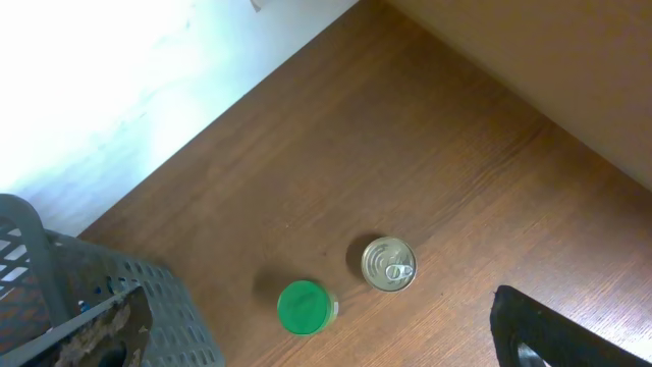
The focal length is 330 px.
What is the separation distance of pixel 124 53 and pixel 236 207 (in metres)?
0.279

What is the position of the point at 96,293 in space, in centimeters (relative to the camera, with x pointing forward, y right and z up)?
(33.3, -23.1, -11.3)

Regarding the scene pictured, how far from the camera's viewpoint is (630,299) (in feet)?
1.353

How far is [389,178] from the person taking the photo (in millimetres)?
527

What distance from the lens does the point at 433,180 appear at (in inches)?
20.16

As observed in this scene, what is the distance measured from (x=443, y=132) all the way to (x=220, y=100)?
0.401 meters

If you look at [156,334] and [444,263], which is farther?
[444,263]

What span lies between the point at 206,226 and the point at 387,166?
0.324 metres

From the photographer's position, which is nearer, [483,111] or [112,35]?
[112,35]

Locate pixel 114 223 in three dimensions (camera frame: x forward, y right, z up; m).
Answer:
(0.611, -0.388, -0.077)

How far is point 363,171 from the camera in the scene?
0.541 meters

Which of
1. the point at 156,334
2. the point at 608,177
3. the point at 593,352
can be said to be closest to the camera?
the point at 593,352

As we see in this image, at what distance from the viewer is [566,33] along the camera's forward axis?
38.6 centimetres

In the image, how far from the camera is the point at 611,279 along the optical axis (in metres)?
0.423

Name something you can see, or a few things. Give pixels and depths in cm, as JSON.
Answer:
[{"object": "green-lidded jar", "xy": [307, 308], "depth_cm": 41.2}, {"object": "tin can", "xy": [387, 264], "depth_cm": 45.7}]

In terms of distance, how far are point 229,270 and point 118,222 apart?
250mm

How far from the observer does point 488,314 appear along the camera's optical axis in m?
0.440

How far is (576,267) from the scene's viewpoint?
43.5 cm
